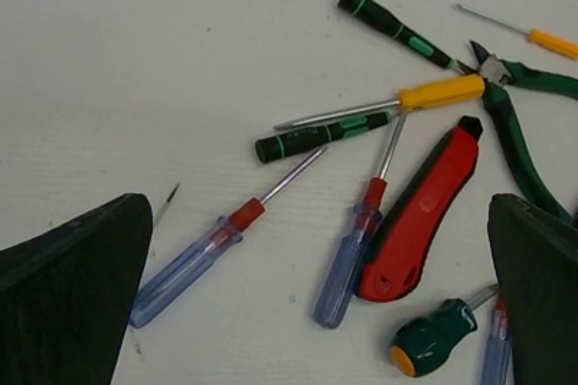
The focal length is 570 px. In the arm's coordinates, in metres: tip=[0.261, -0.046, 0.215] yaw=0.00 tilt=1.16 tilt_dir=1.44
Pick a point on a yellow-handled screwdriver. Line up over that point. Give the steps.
Yellow-handled screwdriver: pixel (466, 88)
Where the gripper would land: (229, 255)
Offset right in the image: about 0.165 m
Offset up in the image: about 0.121 m
Image right, in the arm's axes = (cos(yaw), sin(yaw)) = (cos(0.00), sin(0.00)) = (1.000, 0.000)
Image up, in the arm's axes = (-sin(yaw), cos(yaw)) = (0.000, 1.000)
Move = offset right * image right + offset up * image up = 0.165 * (1.000, 0.000) + 0.121 * (0.000, 1.000) = (0.165, 0.121) m
New position = tip + move = (0.261, -0.046) + (0.165, 0.121) = (0.426, 0.075) m
Length of the move = sqrt(0.165^2 + 0.121^2) = 0.205 m
Lined up before the move (within 0.02 m)? 0.205 >= 0.02, so no
